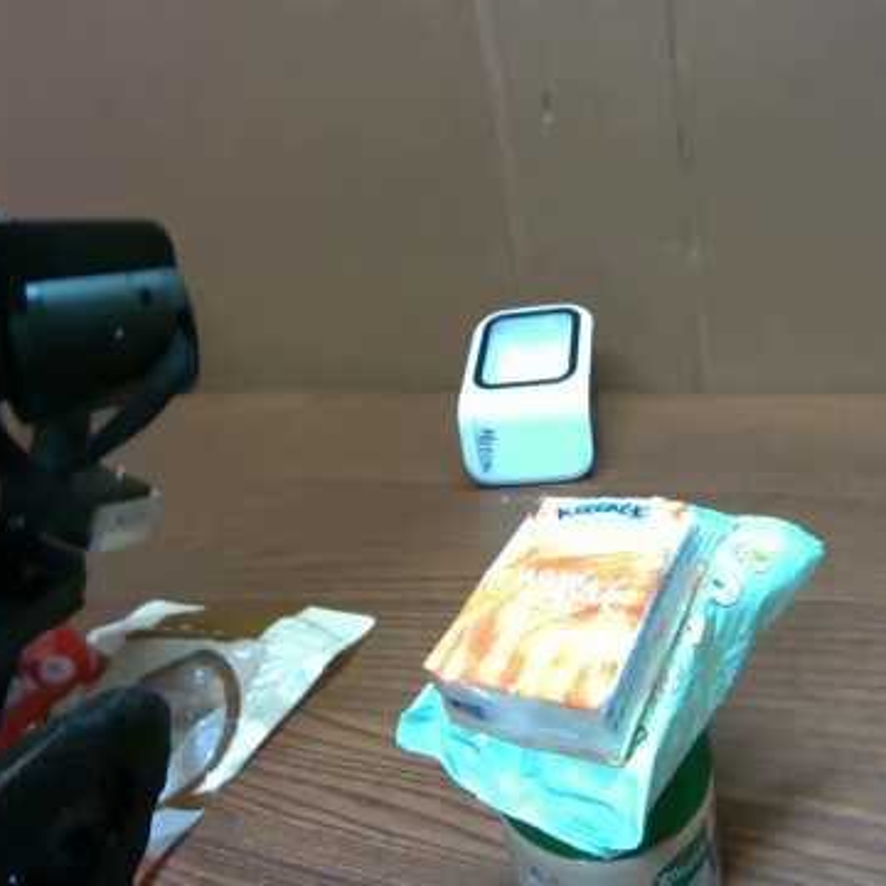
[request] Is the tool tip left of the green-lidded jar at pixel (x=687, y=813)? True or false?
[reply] true
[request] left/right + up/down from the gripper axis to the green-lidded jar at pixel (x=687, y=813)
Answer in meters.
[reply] It's 0.037 meters right and 0.114 meters down in the gripper's frame.
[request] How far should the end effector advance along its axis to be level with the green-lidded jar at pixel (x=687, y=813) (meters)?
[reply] Looks like 0.085 meters.
